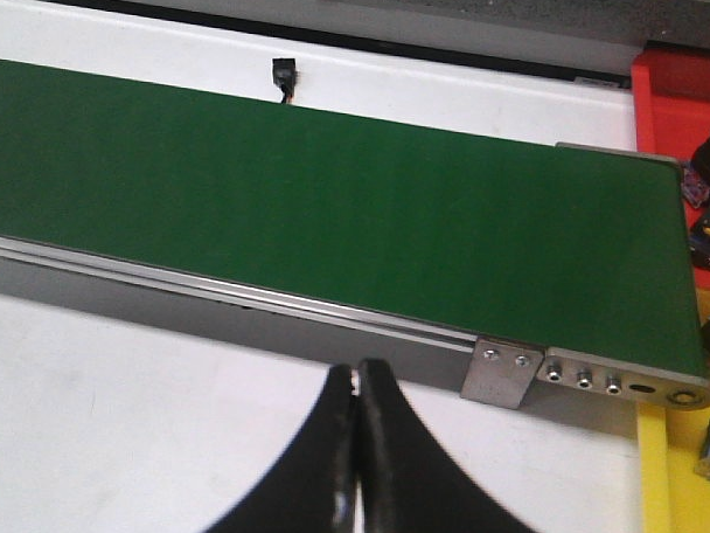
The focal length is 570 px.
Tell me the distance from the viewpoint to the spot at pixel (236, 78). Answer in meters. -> approximately 0.526 meters
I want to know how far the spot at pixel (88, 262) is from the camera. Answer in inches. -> approximately 12.7 inches
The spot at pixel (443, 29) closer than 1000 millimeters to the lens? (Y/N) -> Y
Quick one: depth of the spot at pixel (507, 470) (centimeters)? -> approximately 31.9 centimeters
